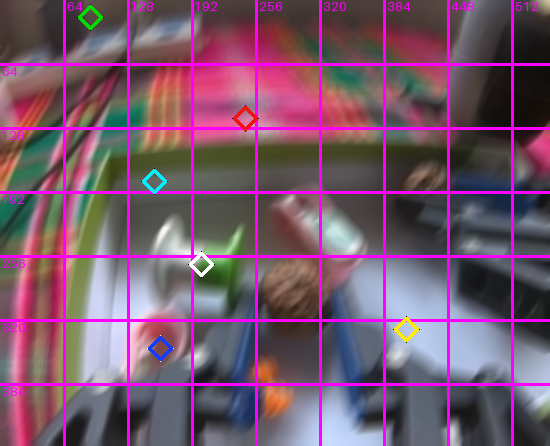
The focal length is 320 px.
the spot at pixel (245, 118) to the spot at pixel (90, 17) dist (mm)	381
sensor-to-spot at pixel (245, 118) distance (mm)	215
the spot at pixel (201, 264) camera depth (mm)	111
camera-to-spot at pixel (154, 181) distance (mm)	150
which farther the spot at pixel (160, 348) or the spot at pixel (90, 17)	spot at pixel (90, 17)
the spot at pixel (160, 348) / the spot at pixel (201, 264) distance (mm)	34
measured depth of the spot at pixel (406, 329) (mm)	127
